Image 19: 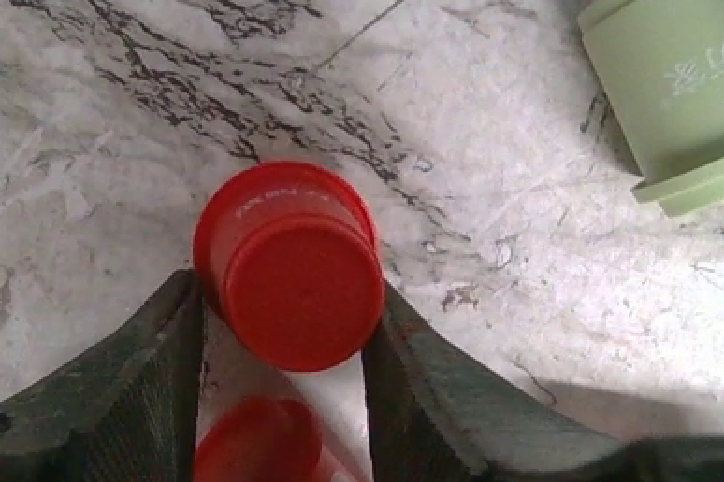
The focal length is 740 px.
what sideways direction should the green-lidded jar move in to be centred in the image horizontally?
left

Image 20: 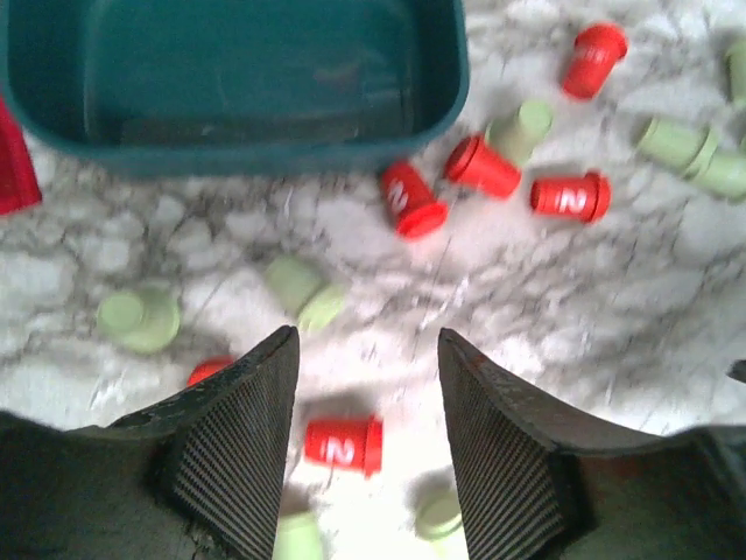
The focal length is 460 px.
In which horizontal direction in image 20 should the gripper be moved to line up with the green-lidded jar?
left

